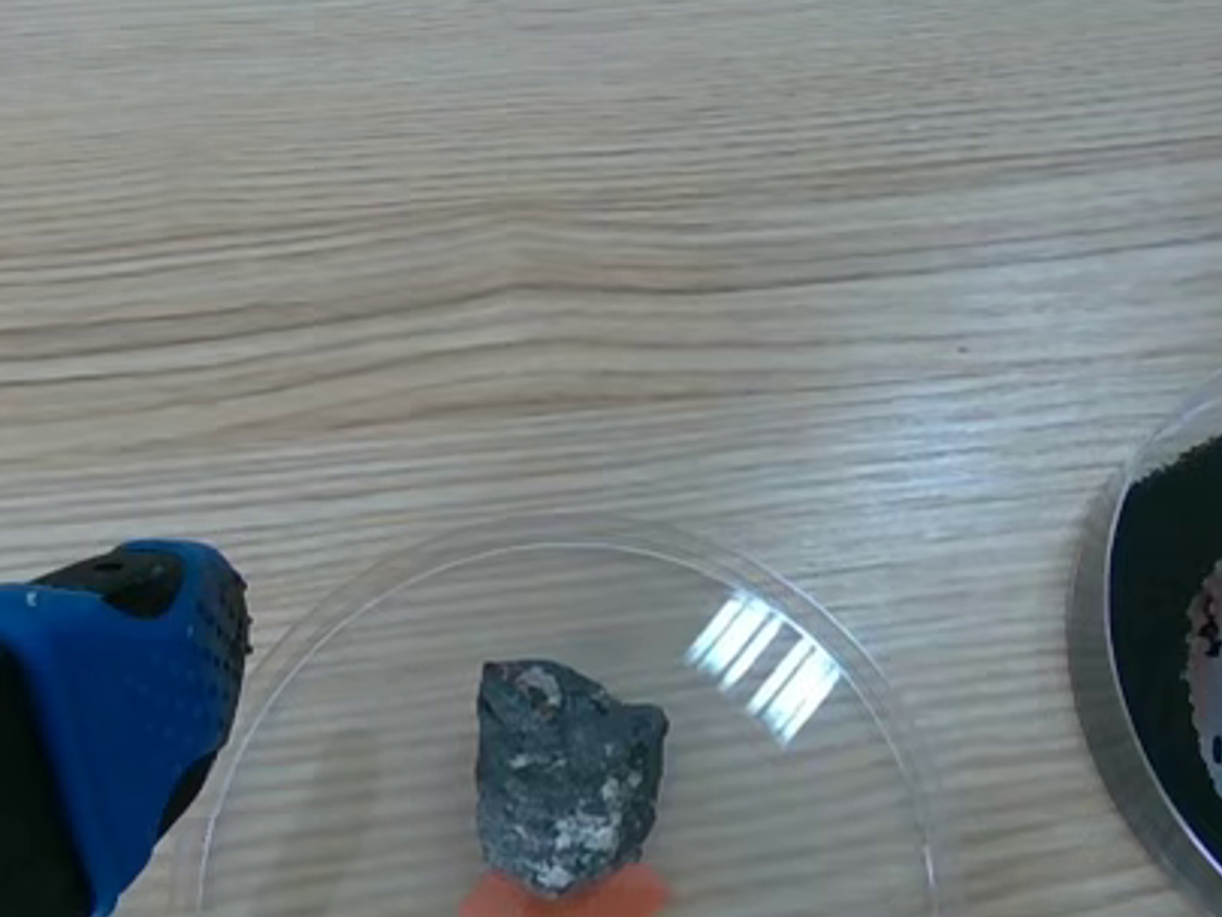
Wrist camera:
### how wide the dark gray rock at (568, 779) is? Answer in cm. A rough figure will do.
2 centimetres

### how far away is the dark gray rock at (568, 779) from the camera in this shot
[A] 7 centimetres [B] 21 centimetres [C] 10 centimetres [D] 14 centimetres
D

